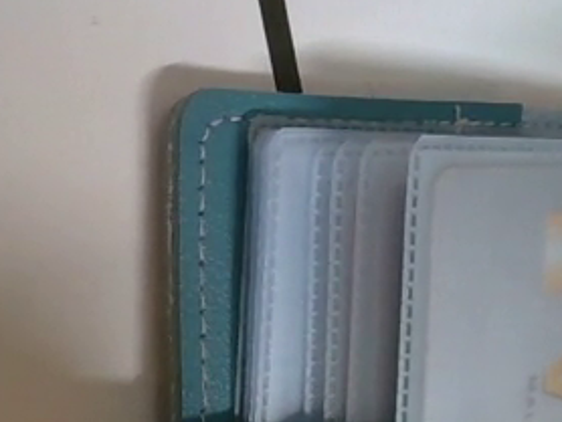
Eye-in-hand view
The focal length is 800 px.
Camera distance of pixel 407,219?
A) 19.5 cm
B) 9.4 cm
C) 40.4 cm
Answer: B
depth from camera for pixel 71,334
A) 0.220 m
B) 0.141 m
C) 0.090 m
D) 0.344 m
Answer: C
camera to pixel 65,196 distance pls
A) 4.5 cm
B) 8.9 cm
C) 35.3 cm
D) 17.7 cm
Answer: B
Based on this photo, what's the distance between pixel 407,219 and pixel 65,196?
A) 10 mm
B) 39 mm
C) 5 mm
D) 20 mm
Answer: B
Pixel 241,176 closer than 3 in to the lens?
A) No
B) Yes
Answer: A
